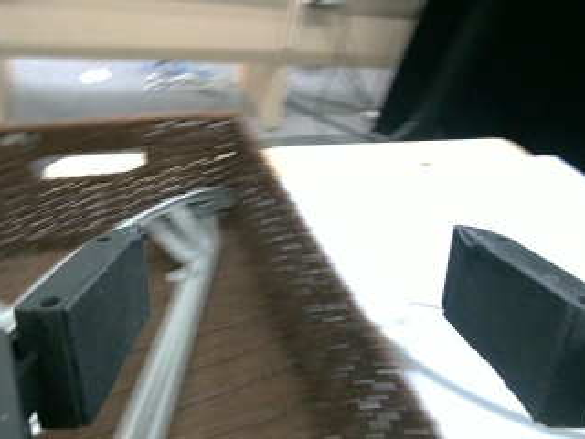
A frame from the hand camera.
What's the distance to the surface at <145, 96> from the camera position? Round it. Use a full sentence. Answer: The camera sees the surface at <145, 96> at a depth of 1.95 m.
Tell me the depth offset from the surface at <441, 408> to the surface at <63, 107>. Round it. Use a full sentence. Answer: The depth of the surface at <63, 107> exceeds that of the surface at <441, 408> by 1.41 m.
Now determine: the basket wall located at <317, 302> or the surface at <156, 172>, which is farther from the camera? Use a full sentence. If it isn't there, say 'skip'. Answer: Between the basket wall located at <317, 302> and the surface at <156, 172>, the object deeper in the scene is the surface at <156, 172>.
